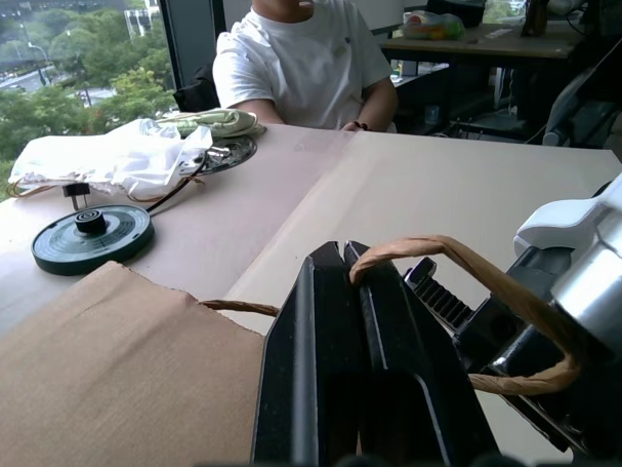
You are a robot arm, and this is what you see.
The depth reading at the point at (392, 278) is 75 millimetres.
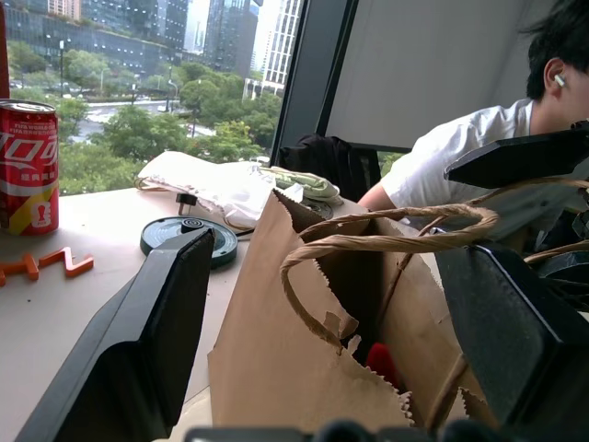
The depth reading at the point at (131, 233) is 494 millimetres.
